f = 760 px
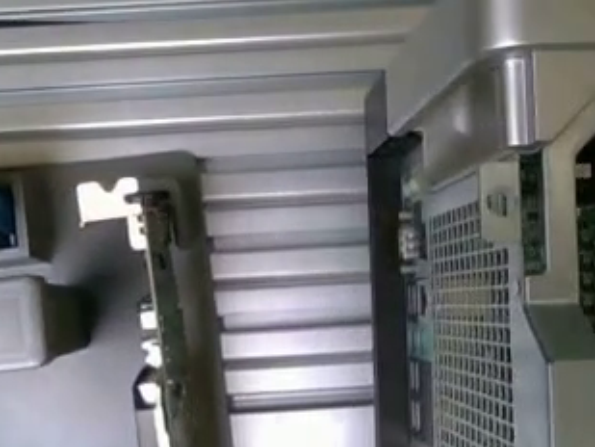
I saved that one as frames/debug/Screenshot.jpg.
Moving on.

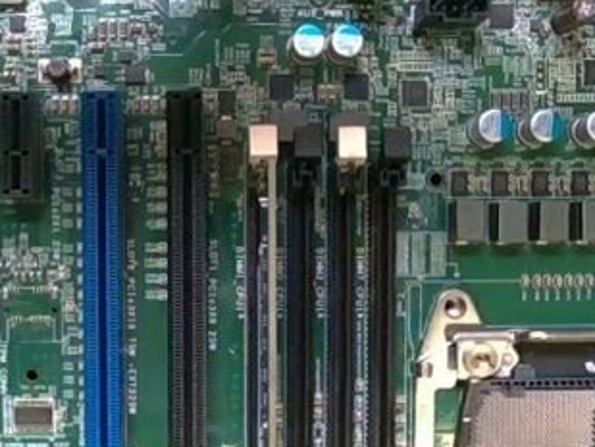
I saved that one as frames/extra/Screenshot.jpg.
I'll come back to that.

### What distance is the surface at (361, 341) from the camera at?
19.3 centimeters

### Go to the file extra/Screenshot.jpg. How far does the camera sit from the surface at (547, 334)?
19.5 centimeters

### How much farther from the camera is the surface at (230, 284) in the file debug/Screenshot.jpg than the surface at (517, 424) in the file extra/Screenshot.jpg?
18.1 centimeters

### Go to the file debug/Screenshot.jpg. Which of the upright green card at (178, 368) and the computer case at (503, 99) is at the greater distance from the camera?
the upright green card

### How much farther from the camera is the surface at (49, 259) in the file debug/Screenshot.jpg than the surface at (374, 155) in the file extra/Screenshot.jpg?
16.7 centimeters

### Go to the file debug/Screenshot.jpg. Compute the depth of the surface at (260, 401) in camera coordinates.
37.1 centimeters

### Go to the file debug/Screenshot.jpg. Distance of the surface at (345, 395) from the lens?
37.5 centimeters

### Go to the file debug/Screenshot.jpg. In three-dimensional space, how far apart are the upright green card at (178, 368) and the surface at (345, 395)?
10.2 centimeters

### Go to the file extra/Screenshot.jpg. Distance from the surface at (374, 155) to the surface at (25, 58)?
9.0 centimeters

